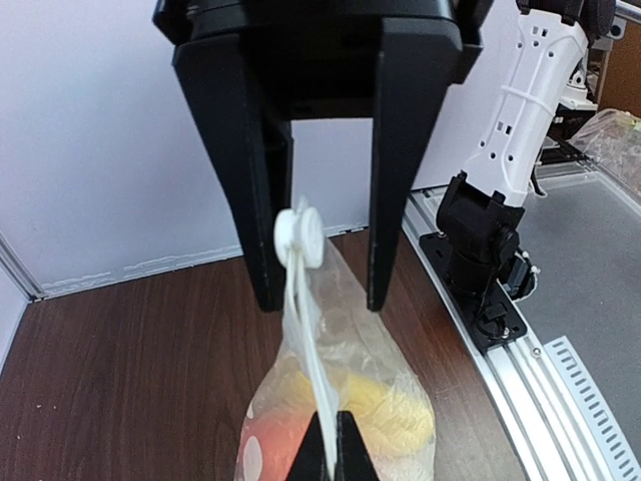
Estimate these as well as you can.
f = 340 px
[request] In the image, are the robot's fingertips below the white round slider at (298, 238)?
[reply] Yes
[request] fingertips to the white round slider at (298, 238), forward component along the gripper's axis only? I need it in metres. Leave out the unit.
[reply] 0.015
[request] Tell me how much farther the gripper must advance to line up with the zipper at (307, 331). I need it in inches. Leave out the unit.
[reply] 0.4
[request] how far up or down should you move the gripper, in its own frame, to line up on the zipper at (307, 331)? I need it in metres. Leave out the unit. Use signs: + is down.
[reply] -0.029
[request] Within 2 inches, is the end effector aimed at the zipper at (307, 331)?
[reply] Yes
